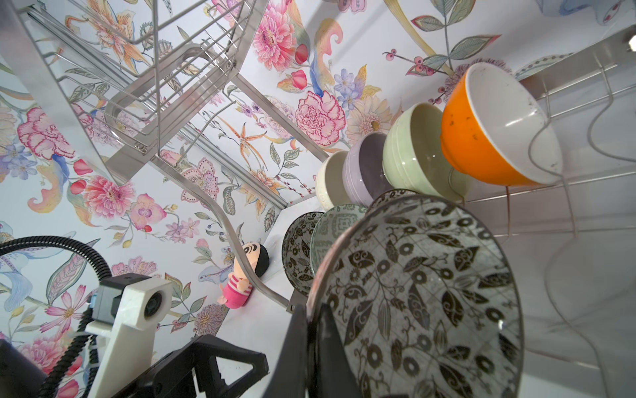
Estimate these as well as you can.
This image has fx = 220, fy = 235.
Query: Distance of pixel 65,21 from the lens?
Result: 0.656 meters or so.
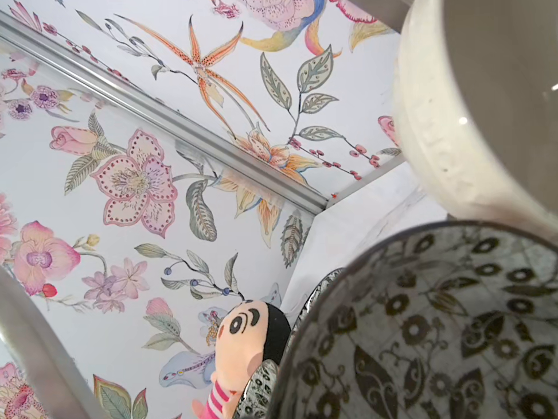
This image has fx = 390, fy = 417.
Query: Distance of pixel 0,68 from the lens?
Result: 0.637 meters or so.
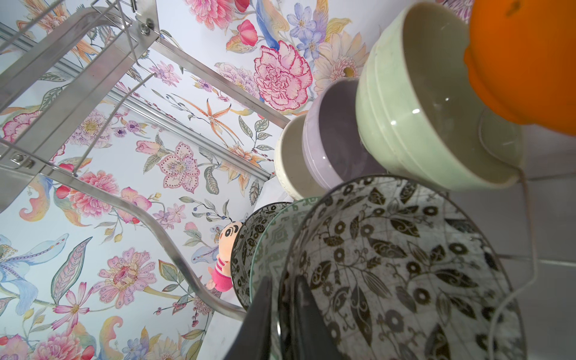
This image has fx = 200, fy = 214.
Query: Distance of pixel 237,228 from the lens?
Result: 0.566 meters or so.
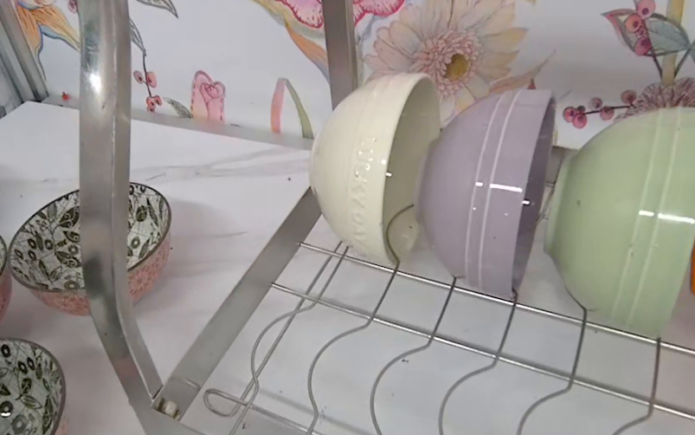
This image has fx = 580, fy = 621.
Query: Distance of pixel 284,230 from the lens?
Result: 0.378 meters or so.
